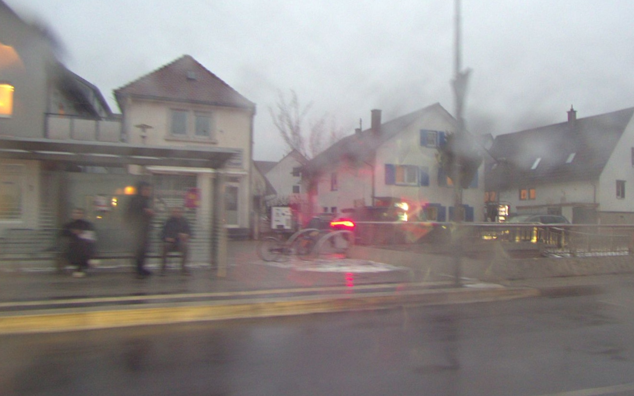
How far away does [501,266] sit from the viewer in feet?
29.1

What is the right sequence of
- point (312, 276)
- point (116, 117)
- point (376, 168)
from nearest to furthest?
1. point (312, 276)
2. point (116, 117)
3. point (376, 168)

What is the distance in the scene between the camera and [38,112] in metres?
19.8

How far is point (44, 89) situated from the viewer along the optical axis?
20.3 metres

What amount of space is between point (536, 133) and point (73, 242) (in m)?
41.4

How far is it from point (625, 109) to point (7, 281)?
40013 millimetres

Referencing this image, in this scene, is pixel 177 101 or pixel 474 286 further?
pixel 177 101

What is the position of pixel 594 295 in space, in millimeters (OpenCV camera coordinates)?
(5106, 1719, 8389)

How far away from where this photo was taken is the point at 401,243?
38.5 ft

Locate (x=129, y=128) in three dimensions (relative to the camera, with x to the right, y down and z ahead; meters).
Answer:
(-8.39, -2.98, 21.58)

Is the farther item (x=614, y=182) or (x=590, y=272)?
(x=614, y=182)

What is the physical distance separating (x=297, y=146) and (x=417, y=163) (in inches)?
552

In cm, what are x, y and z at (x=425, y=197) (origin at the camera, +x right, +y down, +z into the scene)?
(662, -5, 2838)

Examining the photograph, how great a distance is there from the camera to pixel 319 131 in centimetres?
1500

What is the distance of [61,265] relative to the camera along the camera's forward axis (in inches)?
363

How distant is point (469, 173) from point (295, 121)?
14.6 m

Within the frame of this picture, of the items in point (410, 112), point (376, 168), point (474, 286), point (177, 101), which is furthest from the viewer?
point (410, 112)

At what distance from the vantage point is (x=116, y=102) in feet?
70.7

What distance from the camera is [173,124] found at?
27.6 meters

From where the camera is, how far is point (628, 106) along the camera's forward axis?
3485cm

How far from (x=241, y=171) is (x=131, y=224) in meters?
14.6

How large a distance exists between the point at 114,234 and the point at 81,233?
0.88 meters

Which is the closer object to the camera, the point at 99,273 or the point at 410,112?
the point at 99,273
